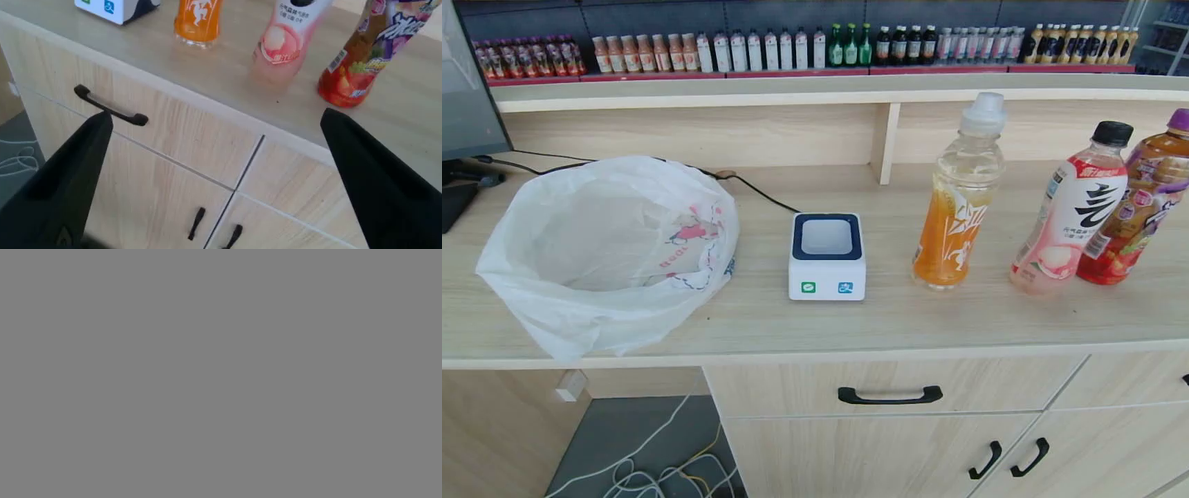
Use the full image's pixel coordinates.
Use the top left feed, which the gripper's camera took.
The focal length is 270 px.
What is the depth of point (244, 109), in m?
0.34
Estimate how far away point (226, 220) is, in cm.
53.5
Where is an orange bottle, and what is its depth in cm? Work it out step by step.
Location: (200, 9)
Edges: (178, 7), (220, 14)
Span in the image = sqrt((220 - 178)**2 + (14 - 7)**2) = 43 px
True span ~ 5.8 cm
Distance = focal length * true span / span in the image = 270 * 5.8 / 43 = 36.4 cm
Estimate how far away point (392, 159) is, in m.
0.09
